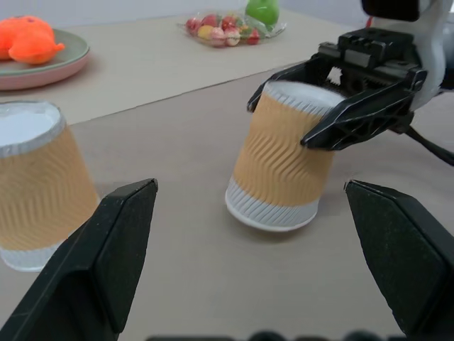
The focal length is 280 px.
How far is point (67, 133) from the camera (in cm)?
17.0
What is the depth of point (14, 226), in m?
0.168
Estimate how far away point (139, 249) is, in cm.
8.2
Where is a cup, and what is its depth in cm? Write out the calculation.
Position in the image: (279, 177)
Opposite edges: (263, 229), (307, 84)
Size in pixels = √((307 - 263)² + (229 - 84)²) = 152 px
Physical size ≈ 10.5 cm
Distance = focal length × physical size / size in pixels = 280 × 10.5 / 152 = 19.3 cm
